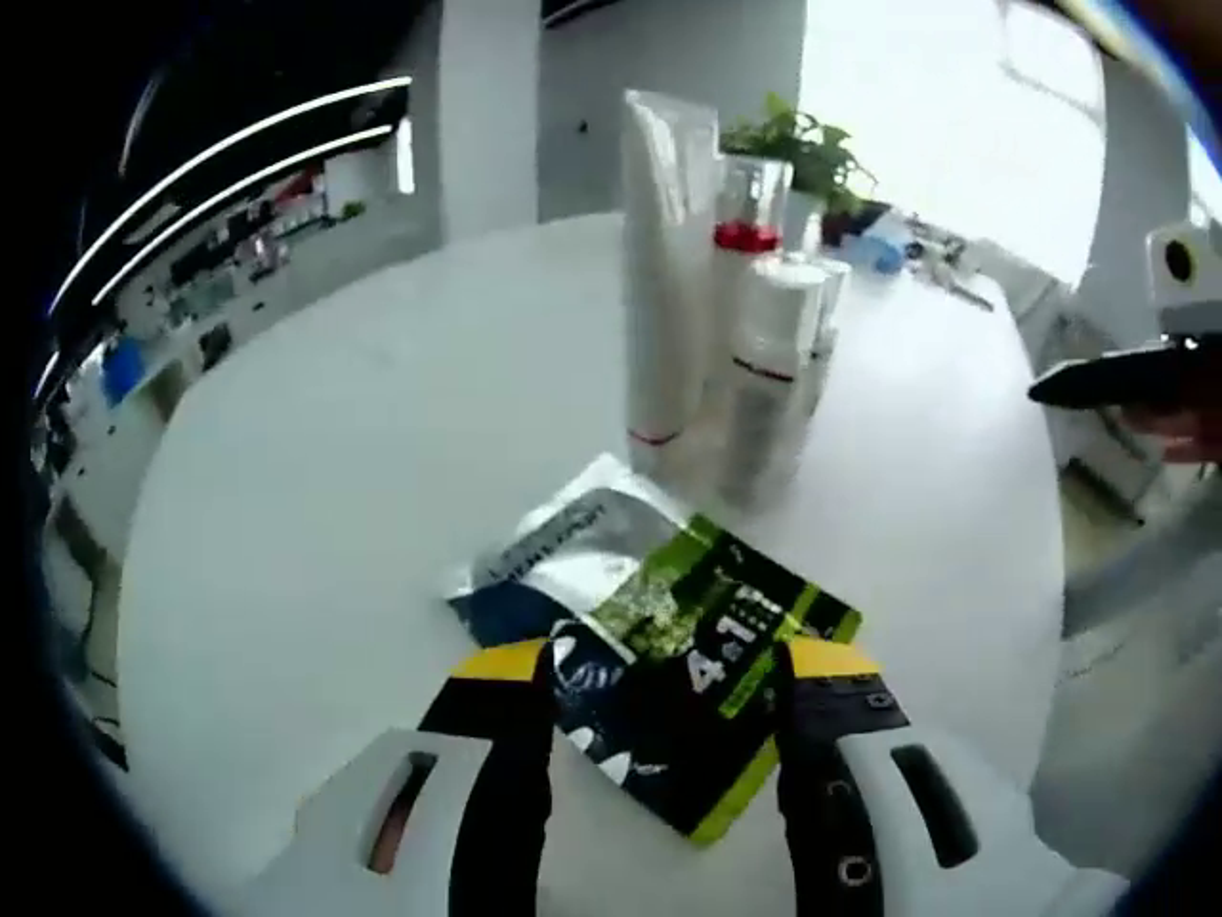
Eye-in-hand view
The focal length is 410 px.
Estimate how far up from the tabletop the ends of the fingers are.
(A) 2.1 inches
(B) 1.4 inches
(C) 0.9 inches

(B) 1.4 inches

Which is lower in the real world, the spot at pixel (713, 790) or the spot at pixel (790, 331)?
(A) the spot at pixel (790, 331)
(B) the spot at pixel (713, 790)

(B) the spot at pixel (713, 790)

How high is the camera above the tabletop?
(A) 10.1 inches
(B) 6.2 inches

(B) 6.2 inches

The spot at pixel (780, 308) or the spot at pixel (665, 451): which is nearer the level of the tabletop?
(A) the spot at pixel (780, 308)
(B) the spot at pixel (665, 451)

(B) the spot at pixel (665, 451)

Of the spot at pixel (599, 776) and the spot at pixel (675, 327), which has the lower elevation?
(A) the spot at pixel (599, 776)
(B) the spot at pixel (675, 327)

(A) the spot at pixel (599, 776)

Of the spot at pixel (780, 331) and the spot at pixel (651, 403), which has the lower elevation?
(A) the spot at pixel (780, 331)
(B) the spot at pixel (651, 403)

(B) the spot at pixel (651, 403)

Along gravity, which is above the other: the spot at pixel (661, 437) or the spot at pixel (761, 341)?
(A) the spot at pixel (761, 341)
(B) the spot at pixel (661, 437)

(A) the spot at pixel (761, 341)

